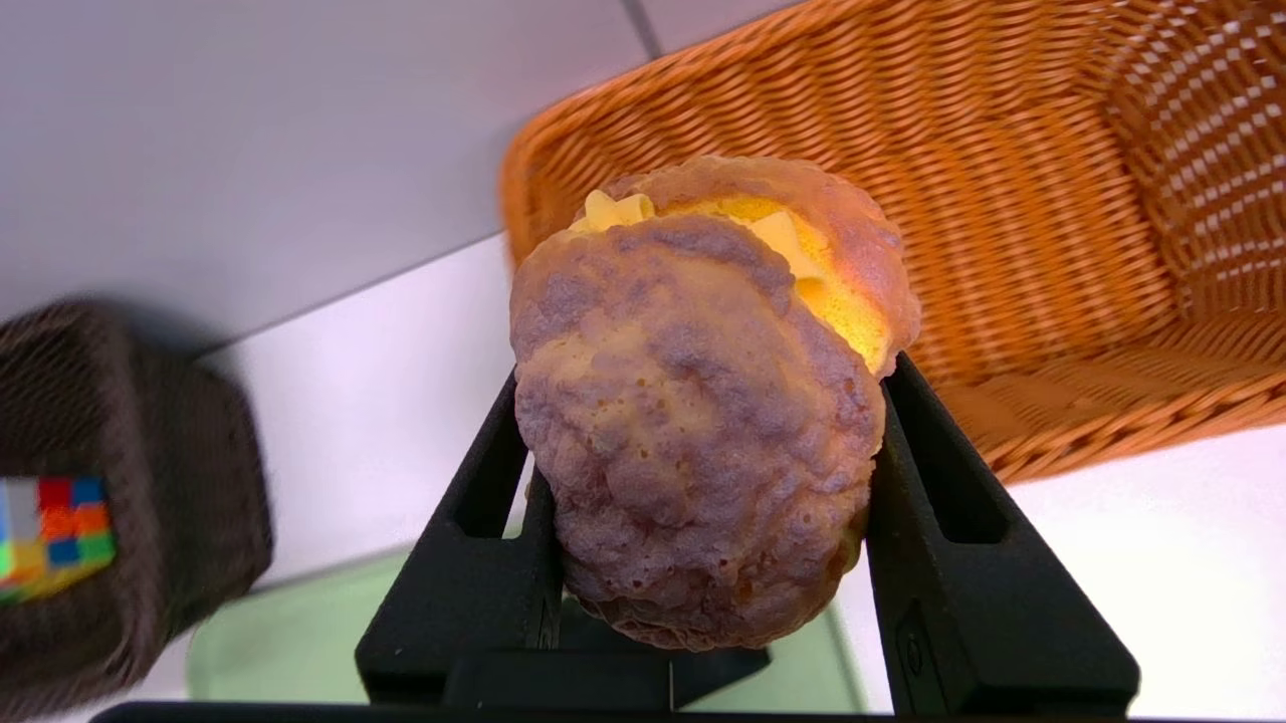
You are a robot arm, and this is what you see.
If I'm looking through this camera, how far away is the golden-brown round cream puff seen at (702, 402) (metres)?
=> 0.082
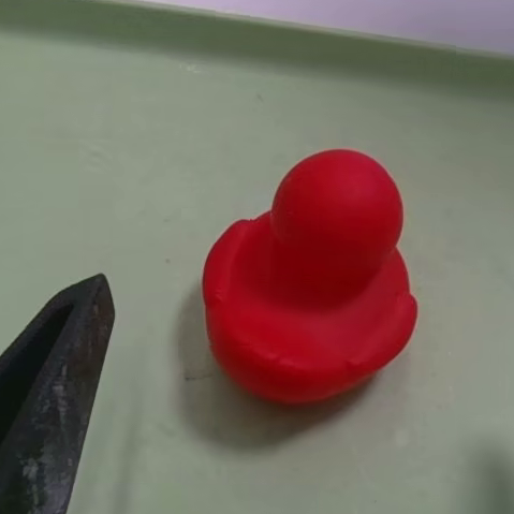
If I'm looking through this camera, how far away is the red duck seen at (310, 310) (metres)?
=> 0.138
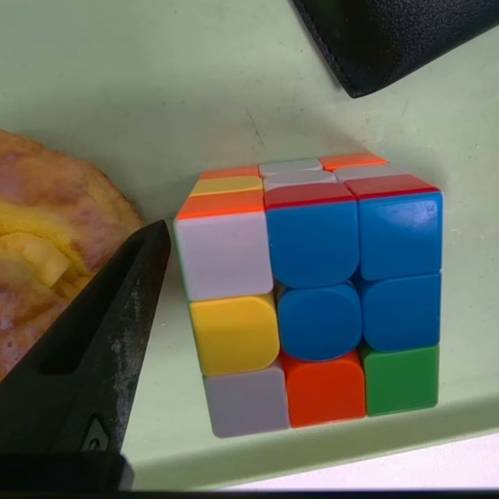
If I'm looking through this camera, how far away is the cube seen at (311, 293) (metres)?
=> 0.097
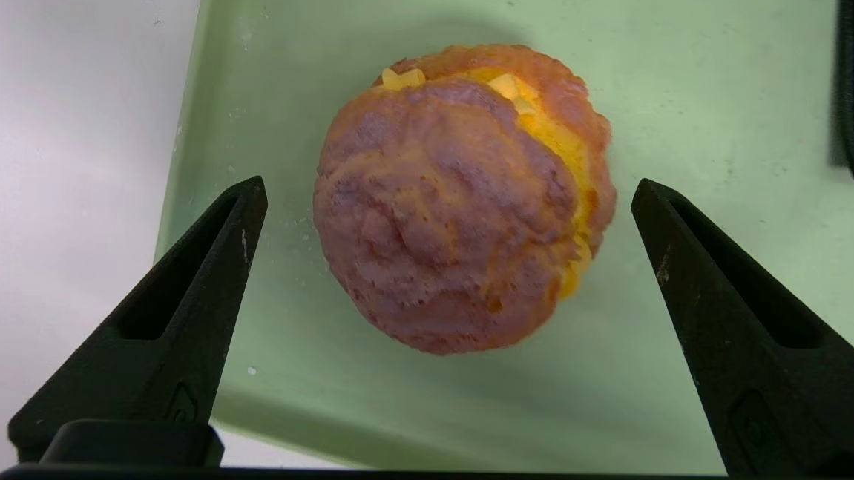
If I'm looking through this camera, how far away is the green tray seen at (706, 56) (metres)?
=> 0.137
